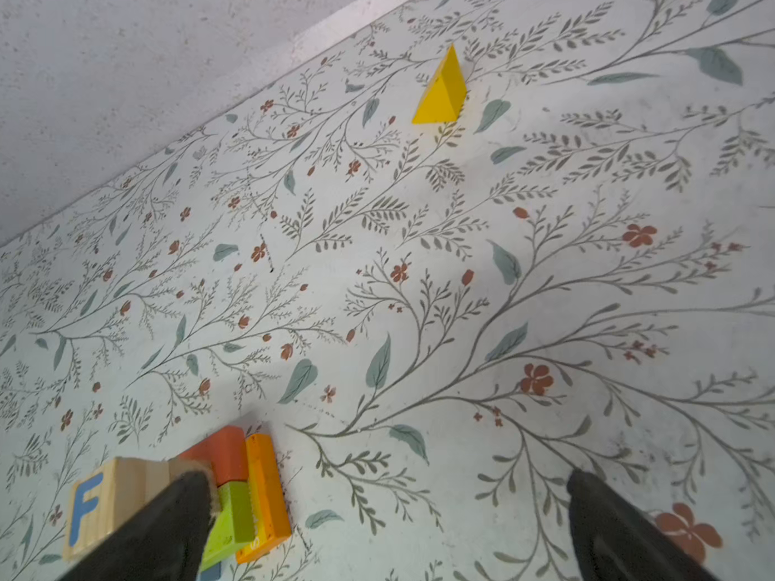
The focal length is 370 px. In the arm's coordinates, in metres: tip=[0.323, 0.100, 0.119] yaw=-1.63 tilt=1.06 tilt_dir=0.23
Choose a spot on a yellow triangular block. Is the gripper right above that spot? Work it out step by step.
Yellow triangular block: pixel (440, 89)
Going straight down, the gripper lands at: (488, 502)
Error right in the picture ≈ 0.008 m (measured in the arm's xy plane; from this camera angle, the point appears left of the landing spot)
Error up in the picture ≈ 0.245 m
Picture right, in the arm's axes = (cos(yaw), sin(yaw)) = (cos(-1.63), sin(-1.63)) = (-0.059, -0.998)
Picture up, in the arm's axes = (-sin(yaw), cos(yaw)) = (0.998, -0.059)
Move = error right * picture right + error up * picture up = 0.008 * (-0.059, -0.998) + 0.245 * (0.998, -0.059) = (0.244, -0.022) m
Target = tip + move = (0.323, 0.100) + (0.244, -0.022) = (0.567, 0.078) m
Distance to move = sqrt(0.244^2 + (-0.022)^2) = 0.245 m
Lined up (within 0.02 m)? 0.245 >= 0.02, so no
